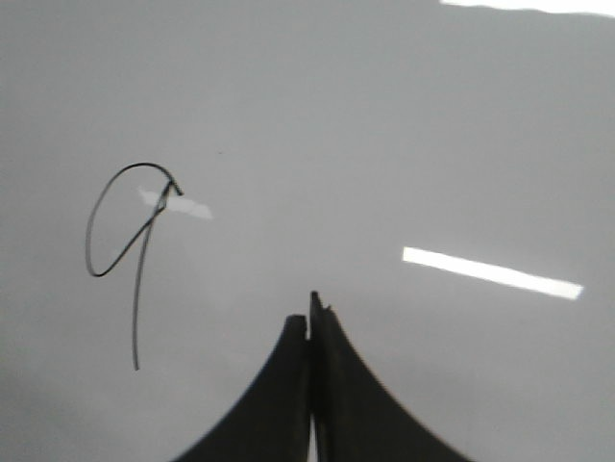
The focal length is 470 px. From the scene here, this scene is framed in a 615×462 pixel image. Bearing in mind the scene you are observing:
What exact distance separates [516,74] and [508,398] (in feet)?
0.751

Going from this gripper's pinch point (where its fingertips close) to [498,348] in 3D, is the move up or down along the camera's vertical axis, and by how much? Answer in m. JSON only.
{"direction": "down", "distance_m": 0.057}

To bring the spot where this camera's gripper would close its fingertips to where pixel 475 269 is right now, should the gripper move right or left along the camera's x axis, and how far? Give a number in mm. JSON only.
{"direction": "right", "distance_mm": 119}

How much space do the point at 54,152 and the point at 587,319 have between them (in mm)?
467

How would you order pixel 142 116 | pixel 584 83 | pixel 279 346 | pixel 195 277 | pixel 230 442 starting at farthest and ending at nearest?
1. pixel 142 116
2. pixel 195 277
3. pixel 584 83
4. pixel 279 346
5. pixel 230 442

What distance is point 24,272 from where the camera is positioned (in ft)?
1.464

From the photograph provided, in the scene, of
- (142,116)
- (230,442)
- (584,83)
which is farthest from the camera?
(142,116)

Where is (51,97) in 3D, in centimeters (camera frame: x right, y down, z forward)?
(-24.6, -11.9, 46.5)

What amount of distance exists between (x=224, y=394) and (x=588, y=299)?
0.898 feet

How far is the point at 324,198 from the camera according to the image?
0.374m

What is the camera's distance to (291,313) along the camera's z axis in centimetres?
37.0

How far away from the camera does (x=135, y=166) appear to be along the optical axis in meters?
0.428

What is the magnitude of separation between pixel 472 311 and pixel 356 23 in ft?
0.792

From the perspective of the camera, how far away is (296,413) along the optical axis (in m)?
0.073

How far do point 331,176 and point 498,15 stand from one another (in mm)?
172

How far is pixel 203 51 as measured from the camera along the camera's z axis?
42.3 cm

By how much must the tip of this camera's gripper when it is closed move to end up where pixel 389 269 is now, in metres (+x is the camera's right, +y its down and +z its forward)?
(0.061, 0.005, 0.238)

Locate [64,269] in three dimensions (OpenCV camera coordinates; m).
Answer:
(-0.218, 0.045, 0.435)

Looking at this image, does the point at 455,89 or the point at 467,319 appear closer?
the point at 467,319

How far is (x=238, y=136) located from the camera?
0.403 m

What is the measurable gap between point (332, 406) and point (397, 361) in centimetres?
28.5

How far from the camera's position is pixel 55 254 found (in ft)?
1.442

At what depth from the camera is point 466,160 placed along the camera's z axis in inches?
13.79

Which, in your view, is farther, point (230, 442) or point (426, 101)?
point (426, 101)

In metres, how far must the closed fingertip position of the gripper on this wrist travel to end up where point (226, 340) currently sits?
0.282

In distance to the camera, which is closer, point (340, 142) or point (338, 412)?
point (338, 412)

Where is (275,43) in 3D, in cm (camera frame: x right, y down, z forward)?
(-2.5, -14.9, 40.3)
